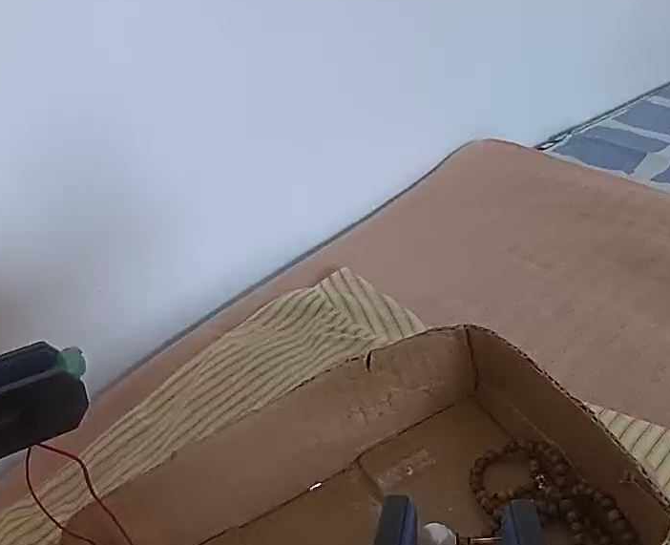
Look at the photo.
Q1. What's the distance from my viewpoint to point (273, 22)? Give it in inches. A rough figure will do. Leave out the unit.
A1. 18

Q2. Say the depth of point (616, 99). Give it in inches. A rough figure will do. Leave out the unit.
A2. 31

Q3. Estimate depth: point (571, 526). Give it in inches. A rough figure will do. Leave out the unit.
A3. 9

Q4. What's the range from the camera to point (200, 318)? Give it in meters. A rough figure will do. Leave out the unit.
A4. 0.52

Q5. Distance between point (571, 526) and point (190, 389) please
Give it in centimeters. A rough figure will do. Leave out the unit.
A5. 28

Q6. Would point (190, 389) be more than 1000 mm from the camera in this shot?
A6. No.

